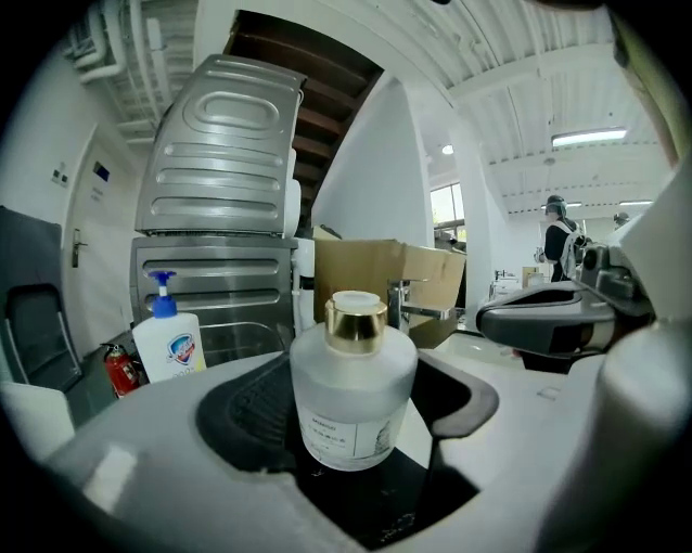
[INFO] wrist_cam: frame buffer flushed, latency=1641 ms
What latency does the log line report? 1641 ms
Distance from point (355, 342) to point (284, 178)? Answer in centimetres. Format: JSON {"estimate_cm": 59.6}
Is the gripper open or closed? The gripper is open, with its jaws apart.
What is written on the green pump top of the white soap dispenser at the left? The pump top is blue, not green, and no writing can be made out on it.
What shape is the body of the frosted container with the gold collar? It is roughly cylindrical, with rounded shoulders.
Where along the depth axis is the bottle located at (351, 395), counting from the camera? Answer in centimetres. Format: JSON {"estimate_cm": 5.6}
